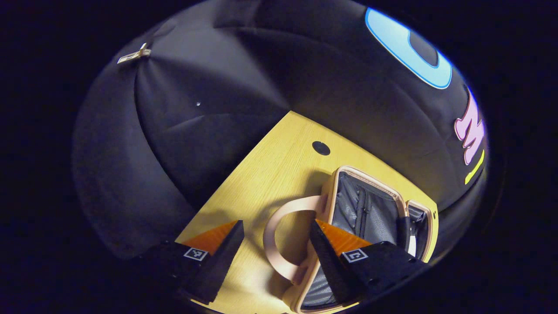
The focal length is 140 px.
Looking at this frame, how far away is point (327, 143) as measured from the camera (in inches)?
15.90

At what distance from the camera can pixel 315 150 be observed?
0.364m

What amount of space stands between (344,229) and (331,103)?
0.342 metres

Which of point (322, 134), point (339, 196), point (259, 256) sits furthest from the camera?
point (322, 134)

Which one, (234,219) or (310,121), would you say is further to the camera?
(310,121)

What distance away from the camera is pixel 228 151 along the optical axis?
433 millimetres

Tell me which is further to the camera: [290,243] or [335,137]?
[335,137]

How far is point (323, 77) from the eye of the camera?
0.276m

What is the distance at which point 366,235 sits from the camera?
0.563 ft

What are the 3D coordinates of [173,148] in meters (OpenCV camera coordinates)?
(-0.332, -0.040, 0.335)

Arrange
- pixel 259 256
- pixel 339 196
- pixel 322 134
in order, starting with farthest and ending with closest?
pixel 322 134 → pixel 339 196 → pixel 259 256

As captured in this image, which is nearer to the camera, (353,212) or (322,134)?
(353,212)

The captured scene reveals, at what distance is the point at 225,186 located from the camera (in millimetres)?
223

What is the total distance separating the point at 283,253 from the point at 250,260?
5.2 centimetres

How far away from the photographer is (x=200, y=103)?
0.324 meters

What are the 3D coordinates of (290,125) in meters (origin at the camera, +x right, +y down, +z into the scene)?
(0.024, -0.115, 0.403)

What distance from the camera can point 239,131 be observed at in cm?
43.6

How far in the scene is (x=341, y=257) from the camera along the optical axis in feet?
0.213

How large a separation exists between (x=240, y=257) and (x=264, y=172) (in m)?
0.181

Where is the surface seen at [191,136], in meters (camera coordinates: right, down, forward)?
(-0.279, -0.081, 0.363)

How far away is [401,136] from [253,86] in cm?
47.3

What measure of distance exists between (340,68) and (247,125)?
1.097 ft

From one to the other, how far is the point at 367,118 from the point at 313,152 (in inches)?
7.84
